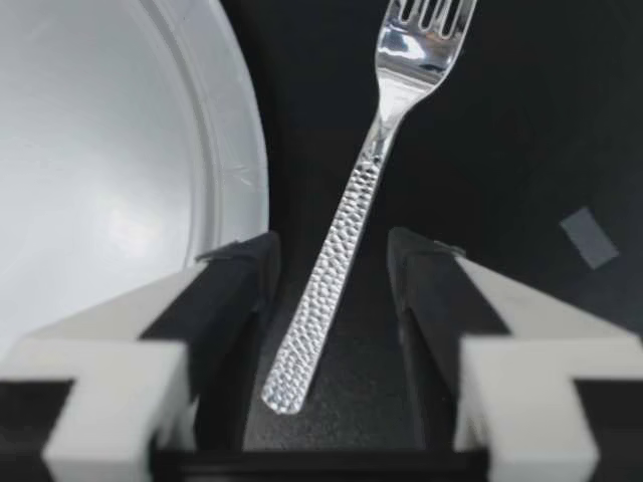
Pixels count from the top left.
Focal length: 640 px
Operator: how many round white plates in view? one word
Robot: One
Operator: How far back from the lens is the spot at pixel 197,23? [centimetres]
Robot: roughly 20.8 centimeters
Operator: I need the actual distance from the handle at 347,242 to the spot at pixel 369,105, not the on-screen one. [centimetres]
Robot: roughly 4.7 centimeters
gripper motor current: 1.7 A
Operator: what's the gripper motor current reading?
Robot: 1.7 A
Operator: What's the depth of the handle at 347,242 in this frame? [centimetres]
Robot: roughly 22.4 centimeters
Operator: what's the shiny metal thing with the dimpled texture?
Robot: It's a metal fork with a hammered-look handle.
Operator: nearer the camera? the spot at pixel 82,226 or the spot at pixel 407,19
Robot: the spot at pixel 407,19
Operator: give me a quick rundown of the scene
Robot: A shiny fork lies diagonally on a dark surface, with its textured end between the two blurry gripper fingers. Part of a round, pale plate fills the left side. There's also a small grey rectangular patch on the right.
